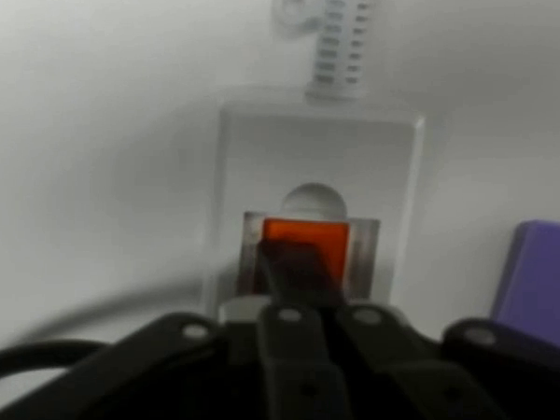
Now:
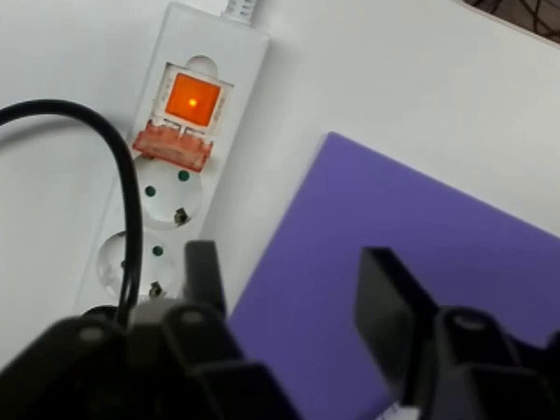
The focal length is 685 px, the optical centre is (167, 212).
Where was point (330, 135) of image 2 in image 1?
[530, 226]
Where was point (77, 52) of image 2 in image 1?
[60, 207]
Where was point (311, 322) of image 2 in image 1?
out of view
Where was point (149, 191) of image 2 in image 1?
hidden
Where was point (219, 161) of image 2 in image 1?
hidden
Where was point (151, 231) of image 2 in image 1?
out of view
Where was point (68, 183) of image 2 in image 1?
hidden
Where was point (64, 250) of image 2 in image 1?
out of view
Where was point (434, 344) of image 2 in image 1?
on the gripper
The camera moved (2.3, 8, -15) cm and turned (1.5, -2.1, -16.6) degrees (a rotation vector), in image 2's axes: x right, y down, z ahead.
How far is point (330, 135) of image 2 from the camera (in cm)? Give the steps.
In image 1: (530, 226)
Lens distortion: small
Without the rotation = (530, 226) rotated by (-1.5, 2.1, 16.6) degrees = (541, 353)
Disparity in y = 353 − 135 = 218 px
Pixels from centre = 353 − 212 = 141 px
Depth = (focal length × move down − pixels from centre × move ahead) / disparity = (685 × 8 − 141 × (-15)) / 218 = (5480 − (-2115)) / 218 = 7595 / 218 = 34.8 cm
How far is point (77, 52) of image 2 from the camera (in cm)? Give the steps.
In image 1: (60, 207)
Lens distortion: small
Without the rotation = (60, 207) rotated by (-1.5, 2.1, 16.6) degrees = (89, 198)
Disparity in y = 198 − 52 = 146 px
Pixels from centre = 198 − 212 = -14 px
Depth = (focal length × move down − pixels from centre × move ahead) / disparity = (685 × 8 − (-14) × (-15)) / 146 = (5480 − 210) / 146 = 5270 / 146 = 36.1 cm
